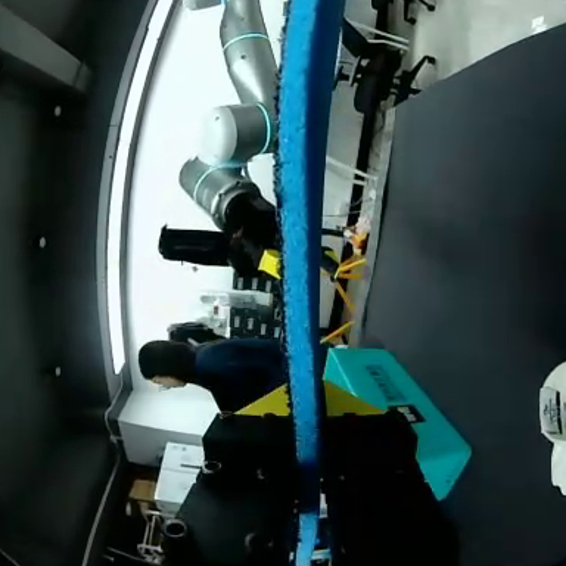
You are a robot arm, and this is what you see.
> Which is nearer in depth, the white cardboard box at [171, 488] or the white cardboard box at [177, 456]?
The white cardboard box at [171, 488] sits closer.
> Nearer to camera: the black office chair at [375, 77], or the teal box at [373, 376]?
The teal box is the nearer one.
